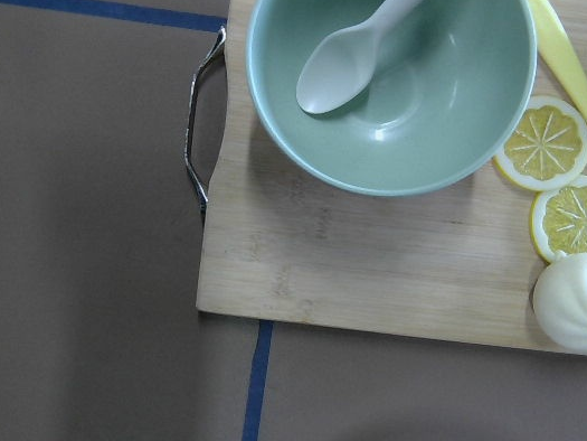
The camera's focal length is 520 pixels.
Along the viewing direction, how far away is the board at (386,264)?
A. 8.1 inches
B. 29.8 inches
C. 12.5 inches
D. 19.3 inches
C. 12.5 inches
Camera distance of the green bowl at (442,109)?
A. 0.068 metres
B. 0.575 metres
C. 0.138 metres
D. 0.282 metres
D. 0.282 metres
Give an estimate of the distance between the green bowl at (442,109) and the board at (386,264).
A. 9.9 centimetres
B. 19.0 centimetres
A. 9.9 centimetres
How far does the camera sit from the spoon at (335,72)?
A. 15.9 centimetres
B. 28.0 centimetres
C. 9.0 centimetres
B. 28.0 centimetres
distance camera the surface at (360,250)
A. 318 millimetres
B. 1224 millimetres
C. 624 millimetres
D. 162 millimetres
A. 318 millimetres
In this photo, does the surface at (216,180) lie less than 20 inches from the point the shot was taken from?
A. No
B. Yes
B. Yes
